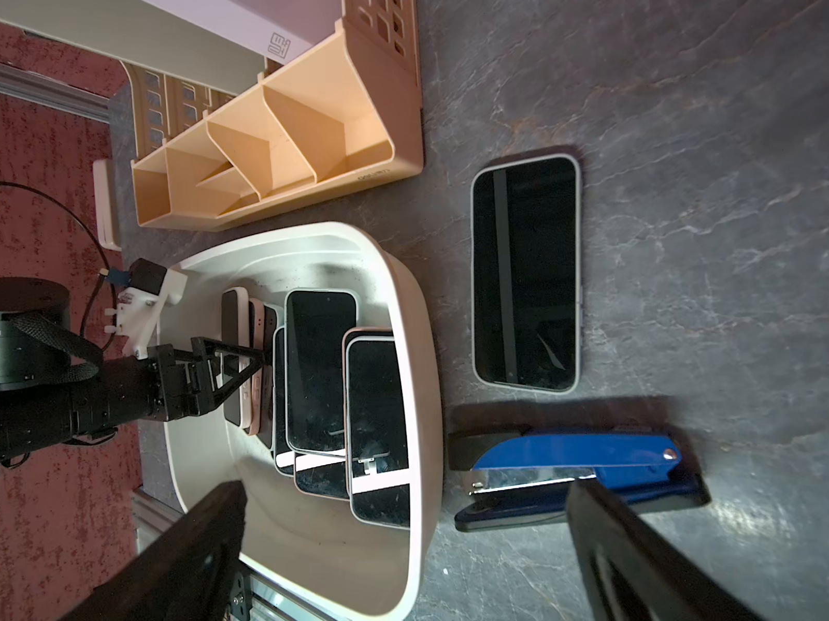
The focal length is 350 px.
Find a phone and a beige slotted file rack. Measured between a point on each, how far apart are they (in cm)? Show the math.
Phone: at (320, 311), depth ~ 32.5 cm
Beige slotted file rack: at (316, 136), depth ~ 30.1 cm
Difference in the image plane ~ 14.1 cm
Depth difference = 32.5 - 30.1 = 2.4 cm
Total distance = sqrt(difference in the image plane**2 + depth difference**2) = sqrt(14.1**2 + 2.4**2) = 14.3 cm
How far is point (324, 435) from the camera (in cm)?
33.5
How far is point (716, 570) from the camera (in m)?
0.20
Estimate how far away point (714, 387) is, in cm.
19.9
